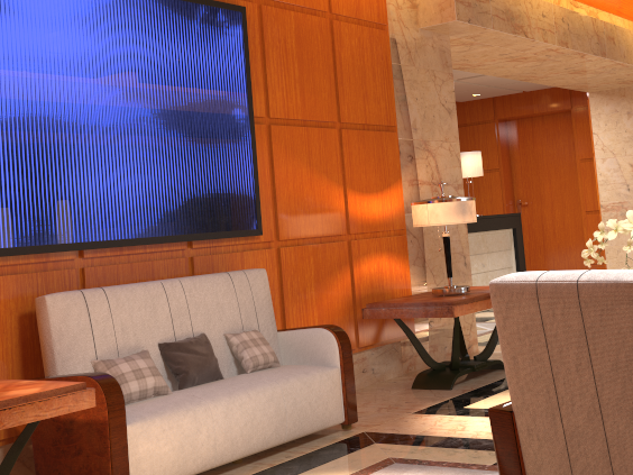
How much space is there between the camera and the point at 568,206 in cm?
1568

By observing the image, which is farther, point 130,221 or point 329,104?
point 329,104

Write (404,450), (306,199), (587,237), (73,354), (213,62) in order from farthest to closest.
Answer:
(587,237)
(306,199)
(213,62)
(404,450)
(73,354)

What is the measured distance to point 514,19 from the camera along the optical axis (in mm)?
8834

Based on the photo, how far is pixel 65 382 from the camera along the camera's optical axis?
412 centimetres

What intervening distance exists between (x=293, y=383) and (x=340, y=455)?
0.45 m

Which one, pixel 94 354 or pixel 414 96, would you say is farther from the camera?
pixel 414 96

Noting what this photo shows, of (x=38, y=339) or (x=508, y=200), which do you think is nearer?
(x=38, y=339)

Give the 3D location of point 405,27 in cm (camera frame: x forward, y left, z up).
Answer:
(799, -73, 171)

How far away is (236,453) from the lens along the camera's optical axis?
4.93m

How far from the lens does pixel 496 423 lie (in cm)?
297

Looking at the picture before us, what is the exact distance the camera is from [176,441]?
4.61 meters

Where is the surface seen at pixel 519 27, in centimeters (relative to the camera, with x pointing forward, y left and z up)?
(890, -185, 191)

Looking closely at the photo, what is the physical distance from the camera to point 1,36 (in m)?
4.77

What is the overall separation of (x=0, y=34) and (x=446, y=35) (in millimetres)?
4662

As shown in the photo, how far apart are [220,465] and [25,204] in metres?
1.56

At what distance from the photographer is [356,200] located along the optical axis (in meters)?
7.18

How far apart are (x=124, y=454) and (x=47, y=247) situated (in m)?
1.15

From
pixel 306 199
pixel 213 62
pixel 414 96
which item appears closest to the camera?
pixel 213 62

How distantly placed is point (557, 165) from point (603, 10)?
4386 millimetres

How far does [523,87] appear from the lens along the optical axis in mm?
14053

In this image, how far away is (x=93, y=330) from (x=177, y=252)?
40.1 inches

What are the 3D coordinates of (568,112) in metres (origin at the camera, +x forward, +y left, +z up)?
(15.58, -4.00, 1.97)
